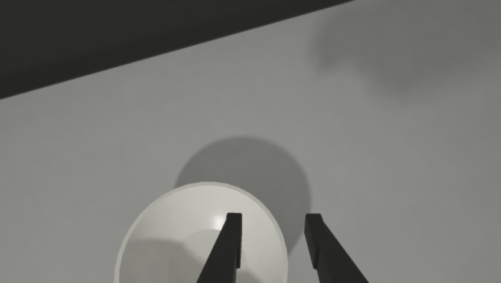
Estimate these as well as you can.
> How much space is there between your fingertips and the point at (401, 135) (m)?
0.22 meters
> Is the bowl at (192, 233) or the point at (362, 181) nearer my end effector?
The bowl
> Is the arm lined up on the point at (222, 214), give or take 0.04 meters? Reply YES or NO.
NO
